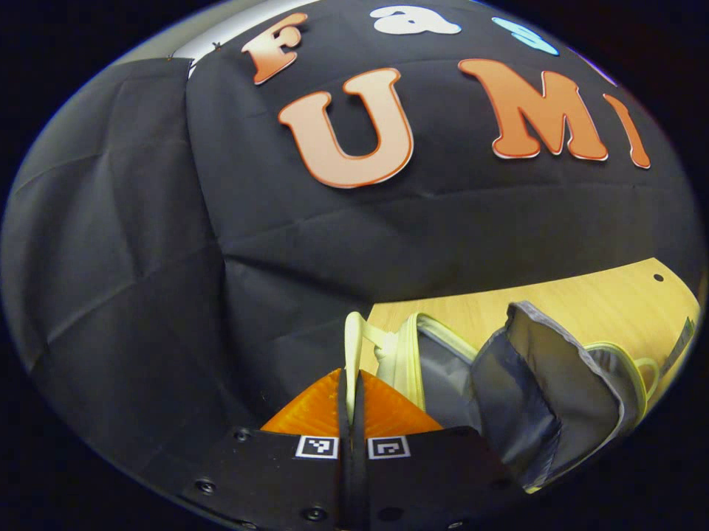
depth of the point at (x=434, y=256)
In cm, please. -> Maybe 53.1 cm.
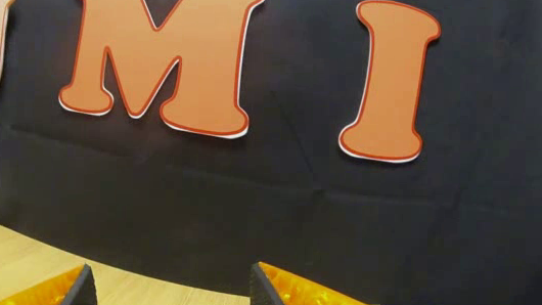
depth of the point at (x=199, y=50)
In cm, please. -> Maybe 52.0 cm.
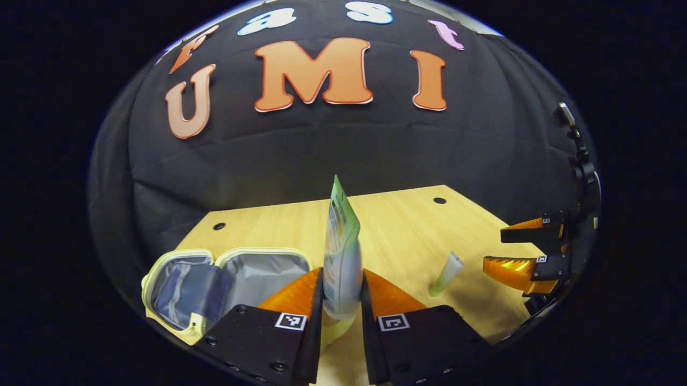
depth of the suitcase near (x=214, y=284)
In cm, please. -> Maybe 22.2 cm.
